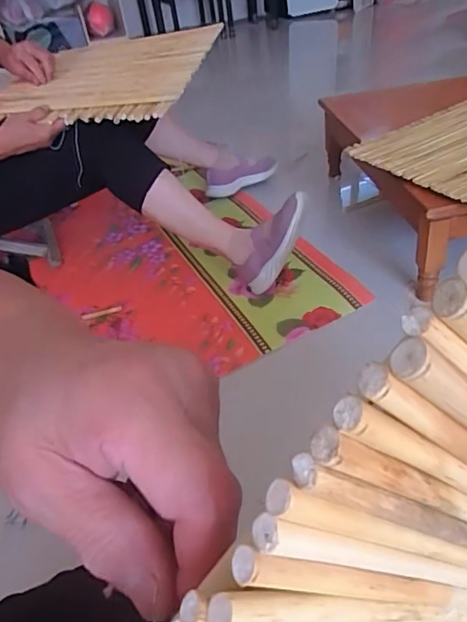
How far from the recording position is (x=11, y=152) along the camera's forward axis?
0.91 m

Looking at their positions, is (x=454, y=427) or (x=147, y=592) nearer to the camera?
(x=454, y=427)

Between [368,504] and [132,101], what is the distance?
91.7 centimetres

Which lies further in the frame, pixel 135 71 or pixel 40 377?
pixel 135 71

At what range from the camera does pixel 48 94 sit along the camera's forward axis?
1.01m

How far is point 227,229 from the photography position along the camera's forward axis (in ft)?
3.26

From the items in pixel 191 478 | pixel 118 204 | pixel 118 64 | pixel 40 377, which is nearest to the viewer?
pixel 191 478

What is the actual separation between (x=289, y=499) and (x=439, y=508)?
54mm

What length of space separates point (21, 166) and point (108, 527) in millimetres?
970

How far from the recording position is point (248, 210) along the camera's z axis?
4.643ft

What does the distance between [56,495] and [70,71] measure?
3.732ft

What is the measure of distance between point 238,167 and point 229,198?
9.3 cm

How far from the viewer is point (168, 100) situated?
0.89 meters

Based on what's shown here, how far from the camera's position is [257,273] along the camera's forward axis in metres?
0.99

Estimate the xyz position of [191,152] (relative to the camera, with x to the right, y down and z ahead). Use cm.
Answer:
(-11.8, -46.8, 141.6)

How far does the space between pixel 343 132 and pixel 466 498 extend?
1.34 metres

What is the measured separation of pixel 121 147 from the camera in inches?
39.18

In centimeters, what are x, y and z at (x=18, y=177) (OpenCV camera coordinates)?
(-42.0, -26.9, 99.8)

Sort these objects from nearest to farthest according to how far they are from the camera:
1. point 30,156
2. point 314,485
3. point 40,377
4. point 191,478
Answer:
point 314,485 < point 191,478 < point 40,377 < point 30,156

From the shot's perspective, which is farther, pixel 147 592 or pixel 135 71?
pixel 135 71

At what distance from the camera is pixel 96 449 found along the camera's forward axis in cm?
14.8

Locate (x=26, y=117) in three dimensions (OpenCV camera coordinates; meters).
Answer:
(-0.378, -0.362, 0.922)

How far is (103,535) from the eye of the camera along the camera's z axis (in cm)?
14.9
